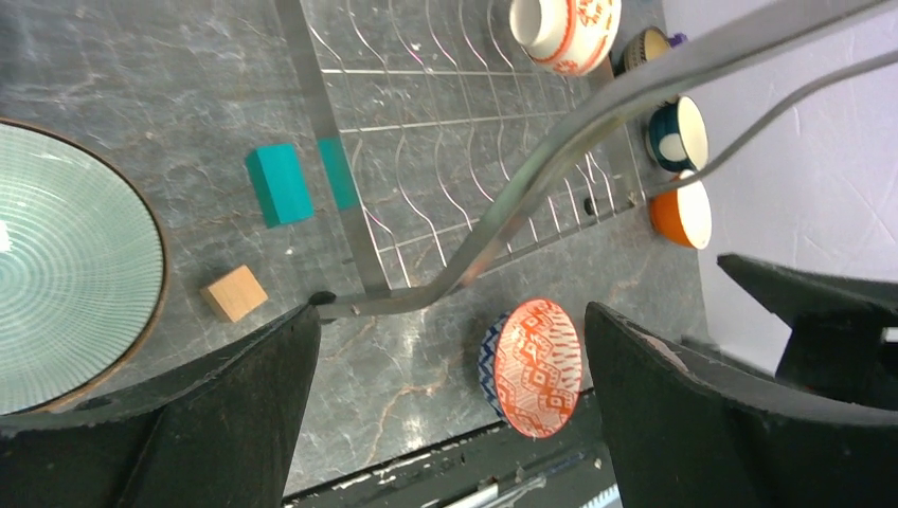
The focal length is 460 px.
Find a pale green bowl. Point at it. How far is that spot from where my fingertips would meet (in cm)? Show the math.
Where the fingertips would meet: pixel (449, 312), depth ≈ 14.9 cm
Pale green bowl: pixel (64, 265), depth ≈ 21.0 cm
Forward = object depth - fingertip depth = 21.0 - 14.9 = 6.1 cm
Right of the fingertips ≈ -18.0 cm
Down from the fingertips ≈ -1.4 cm
Total distance = √(forward² + right² + down²) = √(6.1² + (-18.0)² + (-1.4)²) = 19.1 cm
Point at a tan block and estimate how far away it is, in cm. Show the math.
Location: (233, 293)
Edges: (222, 276), (247, 313)
Size in the image = √((247 - 222)² + (313 - 276)²) = 45 px
True size ≈ 2.6 cm
Distance from the camera = focal length · true size / size in the image = 460 · 2.6 / 45 = 26.6 cm
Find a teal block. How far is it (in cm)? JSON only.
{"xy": [276, 185], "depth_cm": 29.2}
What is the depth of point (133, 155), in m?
0.261
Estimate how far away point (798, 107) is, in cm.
72.4
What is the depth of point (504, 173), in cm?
47.8
